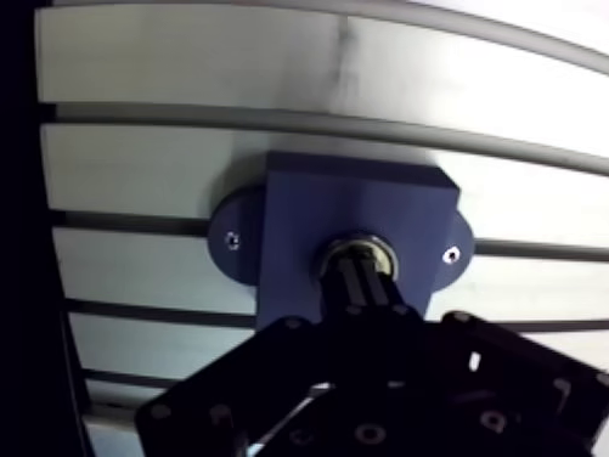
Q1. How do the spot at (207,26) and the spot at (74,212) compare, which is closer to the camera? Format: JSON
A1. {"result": "spot at (207,26)"}

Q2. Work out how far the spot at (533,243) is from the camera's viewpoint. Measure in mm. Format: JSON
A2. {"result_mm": 227}

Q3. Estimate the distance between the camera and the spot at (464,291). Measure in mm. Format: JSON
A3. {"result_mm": 228}

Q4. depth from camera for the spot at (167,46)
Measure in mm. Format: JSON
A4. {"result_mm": 164}

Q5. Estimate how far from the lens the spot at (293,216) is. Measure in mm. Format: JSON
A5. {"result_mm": 175}

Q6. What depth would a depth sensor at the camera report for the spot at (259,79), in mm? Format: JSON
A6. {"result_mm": 174}

